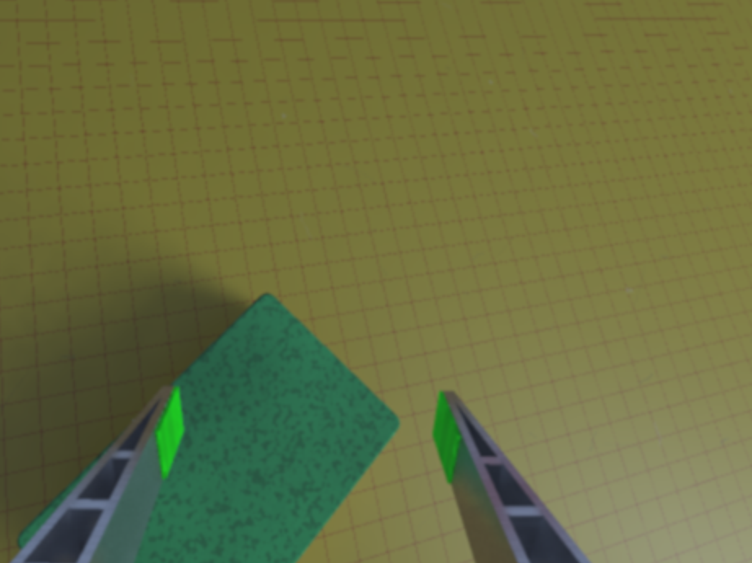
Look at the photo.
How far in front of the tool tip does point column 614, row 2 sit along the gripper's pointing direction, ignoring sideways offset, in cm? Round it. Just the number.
26
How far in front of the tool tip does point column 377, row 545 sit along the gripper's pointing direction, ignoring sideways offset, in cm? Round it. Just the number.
2
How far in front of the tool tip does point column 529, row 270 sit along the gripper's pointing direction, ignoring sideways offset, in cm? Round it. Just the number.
12
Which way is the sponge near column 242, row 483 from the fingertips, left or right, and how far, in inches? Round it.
1 to the left
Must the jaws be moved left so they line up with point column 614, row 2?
no
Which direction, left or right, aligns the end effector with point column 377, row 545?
right
